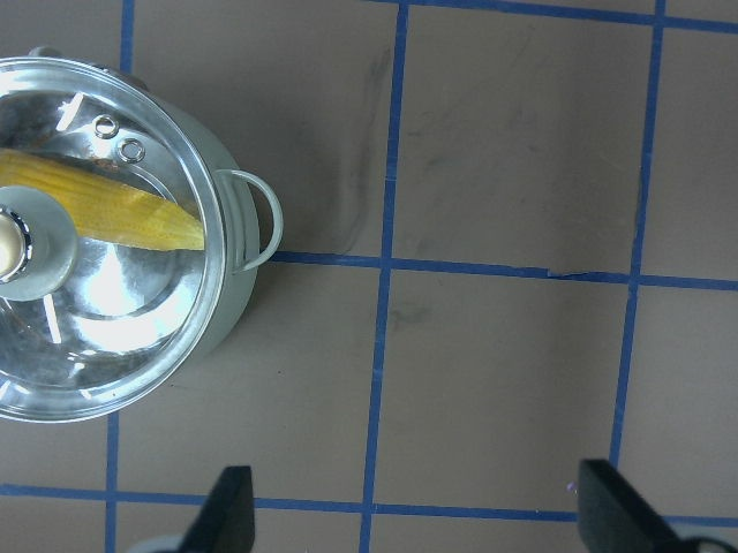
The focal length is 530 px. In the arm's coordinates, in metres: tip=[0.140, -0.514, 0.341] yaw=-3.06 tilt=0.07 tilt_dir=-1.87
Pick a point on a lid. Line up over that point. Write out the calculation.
Lid: at (111, 277)
Where the gripper would land: (377, 326)
Offset right in the picture ≈ -0.212 m
Offset up in the picture ≈ 0.052 m
Picture right, in the arm's axes = (cos(yaw), sin(yaw)) = (cos(-3.06), sin(-3.06)) = (-0.997, -0.082)
Picture up, in the arm's axes = (-sin(yaw), cos(yaw)) = (0.082, -0.997)
Move = offset right × picture right + offset up × picture up = -0.212 × (-0.997, -0.082) + 0.052 × (0.082, -0.997) = (0.216, -0.034) m
Goal = tip + move = (0.140, -0.514) + (0.216, -0.034) = (0.356, -0.548) m
Length of the move = √(0.216² + (-0.034)²) = 0.219 m
Lined up already (within 0.02 m)? 0.219 ≥ 0.02, so no
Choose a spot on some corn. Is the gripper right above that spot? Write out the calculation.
Corn: at (108, 210)
Where the gripper would land: (377, 326)
Offset right in the picture ≈ -0.199 m
Offset up in the picture ≈ 0.103 m
Picture right, in the arm's axes = (cos(yaw), sin(yaw)) = (cos(-3.06), sin(-3.06)) = (-0.997, -0.082)
Picture up, in the arm's axes = (-sin(yaw), cos(yaw)) = (0.082, -0.997)
Move = offset right × picture right + offset up × picture up = -0.199 × (-0.997, -0.082) + 0.103 × (0.082, -0.997) = (0.207, -0.086) m
Goal = tip + move = (0.140, -0.514) + (0.207, -0.086) = (0.347, -0.600) m
Length of the move = √(0.207² + (-0.086)²) = 0.224 m
Lined up (within 0.02 m)? 0.224 ≥ 0.02, so no
